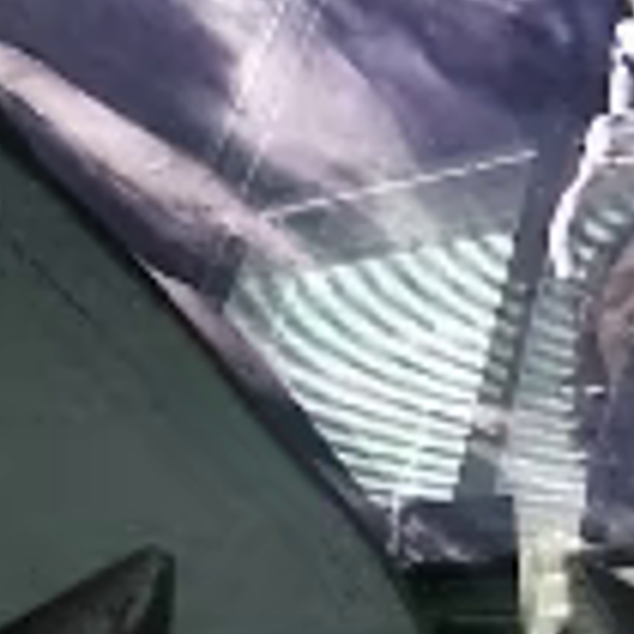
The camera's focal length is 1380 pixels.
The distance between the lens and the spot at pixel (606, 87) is 0.182 m.
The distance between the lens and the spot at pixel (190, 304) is 0.236 m.
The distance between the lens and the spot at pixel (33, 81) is 0.206 m.
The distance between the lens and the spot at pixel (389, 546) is 0.278 m.
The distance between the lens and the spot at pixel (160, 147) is 0.210 m.
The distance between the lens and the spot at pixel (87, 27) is 0.196 m.
